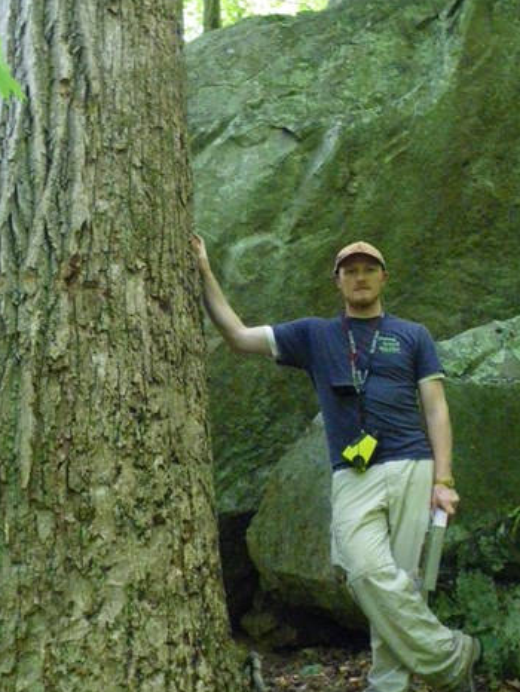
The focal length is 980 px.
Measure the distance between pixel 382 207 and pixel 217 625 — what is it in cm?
365

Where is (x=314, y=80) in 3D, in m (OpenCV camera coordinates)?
(0.36, -1.79, 6.60)

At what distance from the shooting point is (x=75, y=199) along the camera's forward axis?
127 inches

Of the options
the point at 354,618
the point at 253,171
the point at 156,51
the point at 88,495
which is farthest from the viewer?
the point at 253,171

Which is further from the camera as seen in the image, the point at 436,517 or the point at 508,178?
the point at 508,178

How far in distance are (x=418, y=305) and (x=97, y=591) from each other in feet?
12.7

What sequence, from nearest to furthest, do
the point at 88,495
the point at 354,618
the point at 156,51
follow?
the point at 88,495 → the point at 156,51 → the point at 354,618

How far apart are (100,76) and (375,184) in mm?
3187

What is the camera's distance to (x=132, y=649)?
2.96 metres

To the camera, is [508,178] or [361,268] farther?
[508,178]

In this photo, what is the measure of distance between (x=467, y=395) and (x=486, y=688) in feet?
4.69

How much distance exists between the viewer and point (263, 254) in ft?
20.1

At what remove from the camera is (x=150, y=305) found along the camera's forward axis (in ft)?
10.8

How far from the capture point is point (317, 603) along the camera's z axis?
5.37 m

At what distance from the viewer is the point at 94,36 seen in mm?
3416

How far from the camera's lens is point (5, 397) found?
3018 millimetres

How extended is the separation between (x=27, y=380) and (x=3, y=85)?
2.99ft

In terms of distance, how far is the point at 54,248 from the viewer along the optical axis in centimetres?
315

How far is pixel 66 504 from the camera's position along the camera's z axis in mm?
2968

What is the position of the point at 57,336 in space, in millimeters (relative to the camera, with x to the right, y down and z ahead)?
(-647, -31, 3082)

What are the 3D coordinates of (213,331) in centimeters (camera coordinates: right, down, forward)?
(-29, -9, 599)

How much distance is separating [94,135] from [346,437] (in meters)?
2.01

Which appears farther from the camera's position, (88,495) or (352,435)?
(352,435)
